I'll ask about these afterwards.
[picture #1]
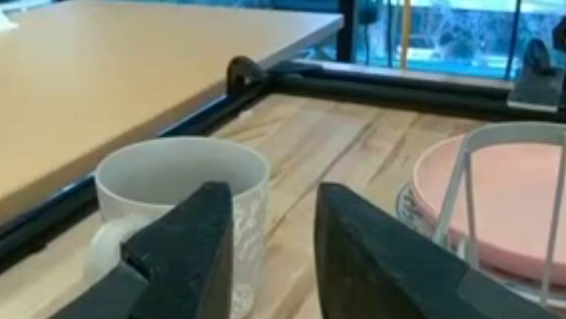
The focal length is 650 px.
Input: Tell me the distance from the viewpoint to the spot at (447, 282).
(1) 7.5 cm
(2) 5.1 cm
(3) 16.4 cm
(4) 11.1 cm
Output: 1
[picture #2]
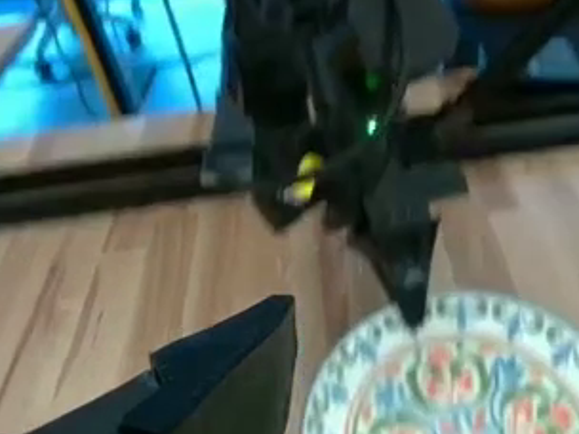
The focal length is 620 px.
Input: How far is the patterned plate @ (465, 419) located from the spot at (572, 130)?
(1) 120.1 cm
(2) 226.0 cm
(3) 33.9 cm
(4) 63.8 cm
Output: 3
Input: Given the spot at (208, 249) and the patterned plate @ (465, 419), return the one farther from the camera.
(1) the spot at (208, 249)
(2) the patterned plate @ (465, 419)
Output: 1
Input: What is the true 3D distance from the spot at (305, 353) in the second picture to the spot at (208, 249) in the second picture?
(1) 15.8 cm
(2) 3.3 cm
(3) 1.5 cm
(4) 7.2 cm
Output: 1
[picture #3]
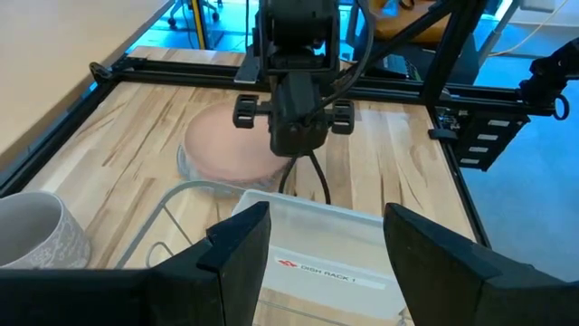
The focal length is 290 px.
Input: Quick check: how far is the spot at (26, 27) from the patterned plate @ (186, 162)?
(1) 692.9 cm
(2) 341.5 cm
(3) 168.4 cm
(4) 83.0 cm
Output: 4
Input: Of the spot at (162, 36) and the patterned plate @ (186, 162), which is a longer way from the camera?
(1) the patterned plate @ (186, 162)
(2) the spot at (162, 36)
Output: 2
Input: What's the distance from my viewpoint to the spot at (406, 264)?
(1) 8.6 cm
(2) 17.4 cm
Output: 1
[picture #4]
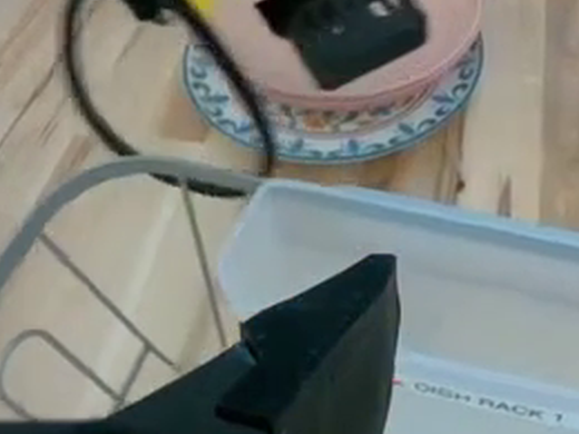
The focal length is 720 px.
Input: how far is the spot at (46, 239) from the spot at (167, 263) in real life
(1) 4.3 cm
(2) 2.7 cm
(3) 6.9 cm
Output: 3
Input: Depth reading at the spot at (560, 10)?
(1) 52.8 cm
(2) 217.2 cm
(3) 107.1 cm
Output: 1
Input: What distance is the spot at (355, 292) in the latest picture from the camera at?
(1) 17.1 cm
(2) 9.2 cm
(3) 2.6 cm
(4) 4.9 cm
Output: 2
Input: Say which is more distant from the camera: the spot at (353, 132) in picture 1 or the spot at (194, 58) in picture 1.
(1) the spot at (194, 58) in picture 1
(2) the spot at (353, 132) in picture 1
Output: 1
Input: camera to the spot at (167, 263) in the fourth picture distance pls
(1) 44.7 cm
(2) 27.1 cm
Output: 1
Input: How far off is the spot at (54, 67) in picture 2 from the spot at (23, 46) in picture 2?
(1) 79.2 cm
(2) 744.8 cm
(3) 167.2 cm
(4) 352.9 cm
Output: 3
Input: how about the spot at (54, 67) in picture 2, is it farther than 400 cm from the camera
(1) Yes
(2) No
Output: 2
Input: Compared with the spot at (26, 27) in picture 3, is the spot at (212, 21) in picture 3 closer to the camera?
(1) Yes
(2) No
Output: 2
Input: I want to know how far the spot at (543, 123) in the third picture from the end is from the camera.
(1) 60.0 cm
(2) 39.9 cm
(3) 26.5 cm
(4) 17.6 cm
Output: 1
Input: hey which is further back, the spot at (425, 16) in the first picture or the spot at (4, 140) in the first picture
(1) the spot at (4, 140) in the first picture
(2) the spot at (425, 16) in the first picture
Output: 2
